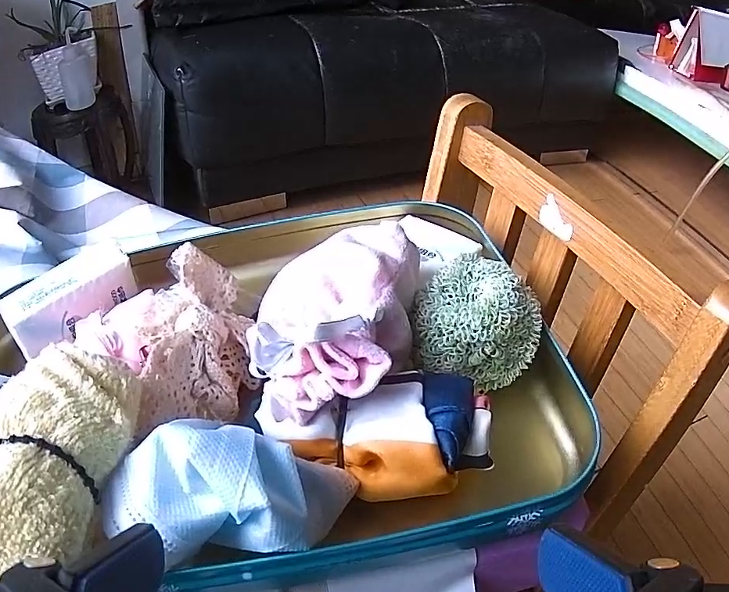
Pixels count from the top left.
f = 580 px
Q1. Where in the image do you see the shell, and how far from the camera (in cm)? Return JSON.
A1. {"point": null, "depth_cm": null}

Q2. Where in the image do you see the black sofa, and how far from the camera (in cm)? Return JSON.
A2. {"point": [382, 58], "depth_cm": 101.2}

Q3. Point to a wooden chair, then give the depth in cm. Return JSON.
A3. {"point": [608, 274], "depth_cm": 27.3}

